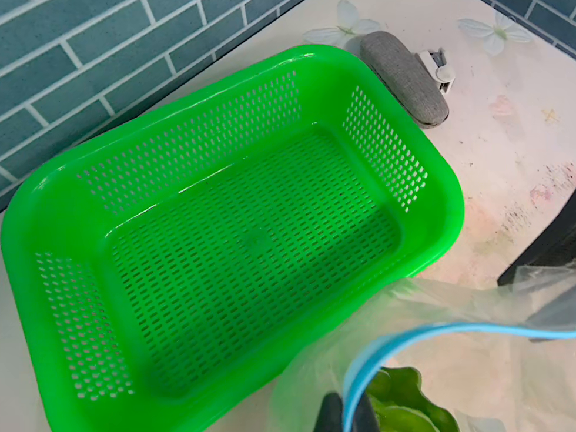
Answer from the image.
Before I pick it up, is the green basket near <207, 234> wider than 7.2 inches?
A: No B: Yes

B

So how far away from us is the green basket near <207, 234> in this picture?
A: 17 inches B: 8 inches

A

